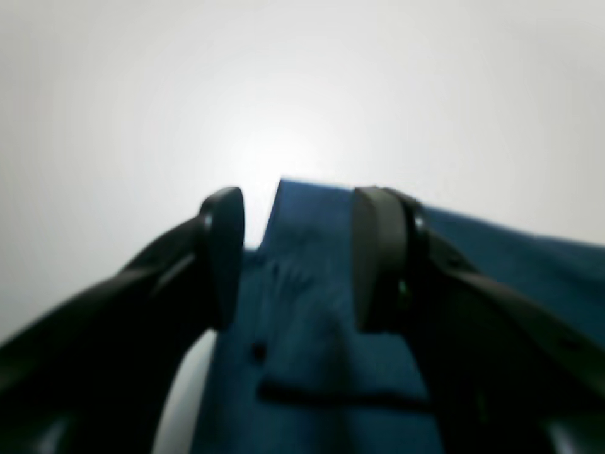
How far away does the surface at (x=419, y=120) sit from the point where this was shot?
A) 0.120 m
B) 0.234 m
B
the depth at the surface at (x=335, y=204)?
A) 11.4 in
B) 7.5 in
B
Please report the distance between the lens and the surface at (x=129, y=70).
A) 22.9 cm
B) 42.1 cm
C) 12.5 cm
A
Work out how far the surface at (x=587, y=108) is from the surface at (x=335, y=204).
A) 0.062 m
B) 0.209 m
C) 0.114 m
B
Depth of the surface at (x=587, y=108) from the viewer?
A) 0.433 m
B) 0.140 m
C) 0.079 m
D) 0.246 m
D
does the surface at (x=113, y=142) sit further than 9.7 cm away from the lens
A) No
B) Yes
B
